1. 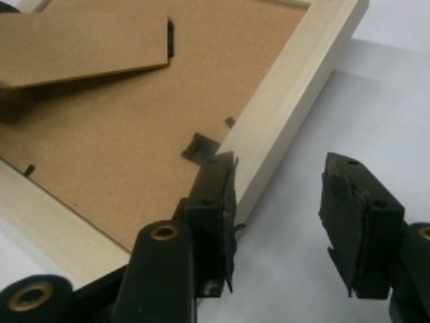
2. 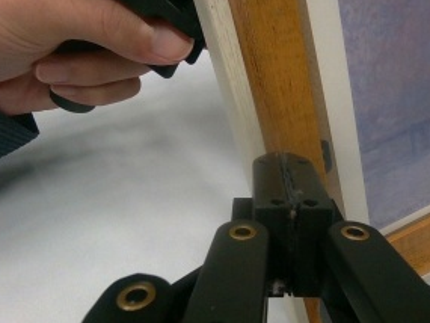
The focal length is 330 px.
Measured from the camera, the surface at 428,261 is 0.150 metres away.
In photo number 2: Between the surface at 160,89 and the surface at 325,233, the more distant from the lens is the surface at 160,89.
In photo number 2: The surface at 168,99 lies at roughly 0.277 metres from the camera.
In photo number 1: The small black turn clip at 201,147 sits 0.158 metres from the camera.
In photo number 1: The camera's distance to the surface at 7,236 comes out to 0.197 metres.
